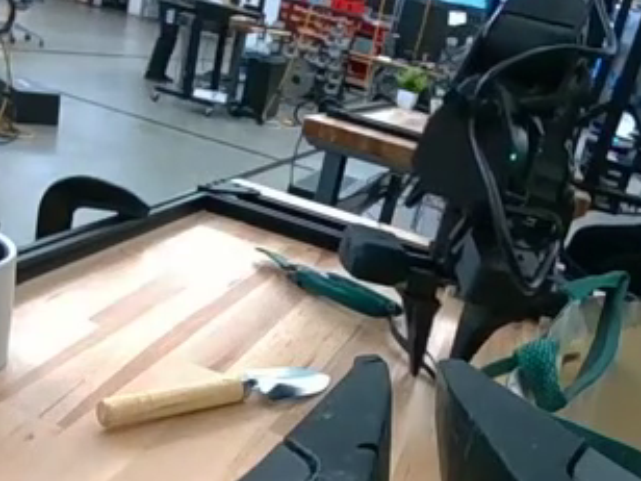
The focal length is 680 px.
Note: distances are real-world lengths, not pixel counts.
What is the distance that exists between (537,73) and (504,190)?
0.296 ft

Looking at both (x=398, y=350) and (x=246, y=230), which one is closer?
(x=398, y=350)

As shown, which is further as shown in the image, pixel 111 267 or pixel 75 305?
pixel 111 267

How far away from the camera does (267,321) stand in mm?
575

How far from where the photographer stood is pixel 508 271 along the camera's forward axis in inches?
17.87

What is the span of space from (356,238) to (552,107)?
0.173 meters

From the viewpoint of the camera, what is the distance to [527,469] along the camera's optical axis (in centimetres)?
6.7

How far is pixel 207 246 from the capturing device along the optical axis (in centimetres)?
72.5

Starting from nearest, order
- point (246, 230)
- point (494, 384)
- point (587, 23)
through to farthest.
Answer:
point (494, 384) < point (587, 23) < point (246, 230)

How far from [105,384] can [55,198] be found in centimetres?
34.0

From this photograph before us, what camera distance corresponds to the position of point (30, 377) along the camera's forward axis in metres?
0.426

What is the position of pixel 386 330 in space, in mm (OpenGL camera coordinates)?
(61, -83, -616)

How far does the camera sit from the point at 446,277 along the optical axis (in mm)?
518

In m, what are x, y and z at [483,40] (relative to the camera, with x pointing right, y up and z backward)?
(0.116, 0.141, -0.478)

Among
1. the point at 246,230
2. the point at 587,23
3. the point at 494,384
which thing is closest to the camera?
the point at 494,384

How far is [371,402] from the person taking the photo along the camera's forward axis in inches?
3.35

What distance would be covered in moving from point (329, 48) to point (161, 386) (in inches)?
180.68

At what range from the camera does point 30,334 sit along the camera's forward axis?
474 millimetres

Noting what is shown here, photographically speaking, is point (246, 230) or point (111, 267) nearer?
point (111, 267)

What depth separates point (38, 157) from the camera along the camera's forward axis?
13.833ft

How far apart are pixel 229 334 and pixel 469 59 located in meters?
0.275

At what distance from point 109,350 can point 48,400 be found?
73mm

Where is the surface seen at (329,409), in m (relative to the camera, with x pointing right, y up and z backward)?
(0.001, -0.021, -0.083)
